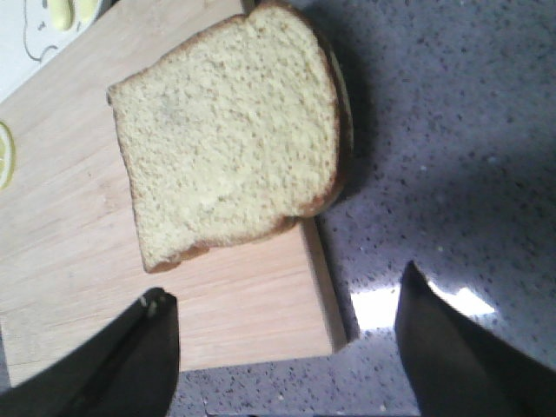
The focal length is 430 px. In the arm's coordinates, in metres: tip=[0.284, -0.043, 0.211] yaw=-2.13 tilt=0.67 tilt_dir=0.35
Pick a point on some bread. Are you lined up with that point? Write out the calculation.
Bread: pixel (234, 126)
Where the gripper would land if lowered vertically: (400, 269)
Gap right in the picture ≈ -0.071 m
Gap up in the picture ≈ 0.071 m
Picture right, in the arm's axes = (cos(yaw), sin(yaw)) = (cos(-2.13), sin(-2.13)) = (-0.531, -0.848)
Picture up, in the arm's axes = (-sin(yaw), cos(yaw)) = (0.848, -0.531)
Move = gap right * picture right + gap up * picture up = -0.071 * (-0.531, -0.848) + 0.071 * (0.848, -0.531) = (0.098, 0.023) m
New position = tip + move = (0.284, -0.043) + (0.098, 0.023) = (0.382, -0.020) m
Length of the move = sqrt(0.098^2 + 0.023^2) = 0.101 m
Lined up (within 0.02 m)? 0.101 >= 0.02, so no
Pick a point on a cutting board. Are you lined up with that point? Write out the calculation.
Cutting board: pixel (257, 301)
Where the gripper would land if lowered vertically: (400, 269)
Gap right in the picture ≈ -0.073 m
Gap up in the picture ≈ -0.020 m
Picture right, in the arm's axes = (cos(yaw), sin(yaw)) = (cos(-2.13), sin(-2.13)) = (-0.531, -0.848)
Picture up, in the arm's axes = (-sin(yaw), cos(yaw)) = (0.848, -0.531)
Move = gap right * picture right + gap up * picture up = -0.073 * (-0.531, -0.848) + (-0.020) * (0.848, -0.531) = (0.022, 0.073) m
New position = tip + move = (0.284, -0.043) + (0.022, 0.073) = (0.306, 0.030) m
Length of the move = sqrt(0.022^2 + 0.073^2) = 0.076 m
Lined up (within 0.02 m)? 0.076 >= 0.02, so no
